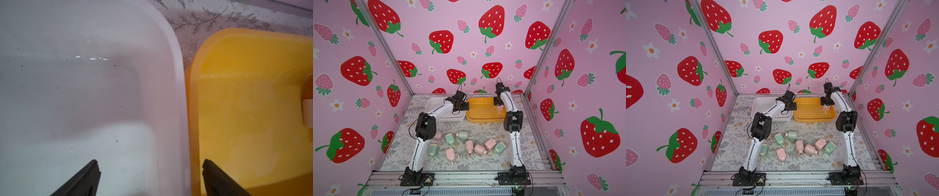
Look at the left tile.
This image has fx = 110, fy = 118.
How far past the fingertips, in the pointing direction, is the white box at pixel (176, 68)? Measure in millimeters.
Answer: 23 millimeters forward.
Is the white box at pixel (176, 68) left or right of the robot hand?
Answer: Looks like right.
